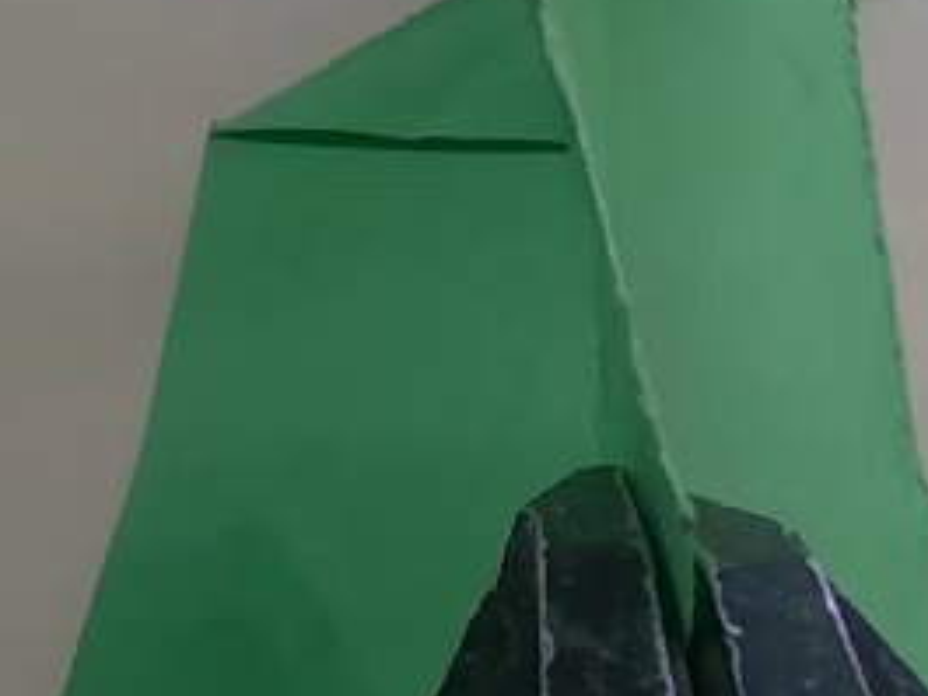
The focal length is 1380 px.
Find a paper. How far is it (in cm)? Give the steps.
Pixel: (488, 299)
Endpoints: (188, 262), (905, 408)
Apparent size = sqrt((905 - 188)**2 + (408 - 262)**2) = 732 px
Physical size ~ 7.7 cm
Distance from the camera = focal length * physical size / apparent size = 1380 * 7.7 / 732 = 14.5 cm
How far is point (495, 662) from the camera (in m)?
0.07
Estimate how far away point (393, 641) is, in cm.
12.3
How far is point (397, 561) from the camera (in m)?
0.13
